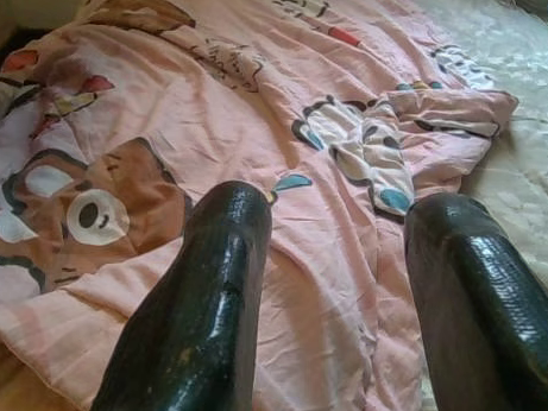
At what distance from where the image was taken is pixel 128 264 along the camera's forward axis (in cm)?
24.6

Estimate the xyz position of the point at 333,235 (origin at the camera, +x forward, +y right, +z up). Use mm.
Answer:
(289, 36, -18)

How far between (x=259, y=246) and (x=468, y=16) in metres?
0.88

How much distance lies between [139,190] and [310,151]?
0.14 meters

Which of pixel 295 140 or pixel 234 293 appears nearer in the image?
pixel 234 293

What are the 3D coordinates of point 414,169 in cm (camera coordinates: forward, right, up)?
(37.0, 11.0, 2.8)

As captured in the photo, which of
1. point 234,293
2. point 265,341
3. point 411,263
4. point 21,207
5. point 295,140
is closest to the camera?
point 234,293

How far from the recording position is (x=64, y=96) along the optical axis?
41.3 cm

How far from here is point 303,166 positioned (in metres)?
0.35

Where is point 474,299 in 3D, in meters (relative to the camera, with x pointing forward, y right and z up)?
(0.065, 0.028, -0.013)

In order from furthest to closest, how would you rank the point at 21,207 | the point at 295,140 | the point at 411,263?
the point at 295,140, the point at 21,207, the point at 411,263

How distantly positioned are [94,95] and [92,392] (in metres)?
0.28

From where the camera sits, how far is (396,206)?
1.058 feet

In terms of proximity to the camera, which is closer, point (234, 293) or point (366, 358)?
point (234, 293)

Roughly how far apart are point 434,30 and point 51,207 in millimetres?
608

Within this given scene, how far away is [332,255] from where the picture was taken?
0.27 metres

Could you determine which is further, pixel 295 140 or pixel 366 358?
pixel 295 140

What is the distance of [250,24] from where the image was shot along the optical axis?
1.973 feet

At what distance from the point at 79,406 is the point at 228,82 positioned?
0.35 meters

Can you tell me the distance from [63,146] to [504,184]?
1.268ft

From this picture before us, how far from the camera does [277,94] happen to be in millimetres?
445

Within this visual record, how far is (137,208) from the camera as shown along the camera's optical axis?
327 mm

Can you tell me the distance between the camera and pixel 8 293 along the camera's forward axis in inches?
9.83
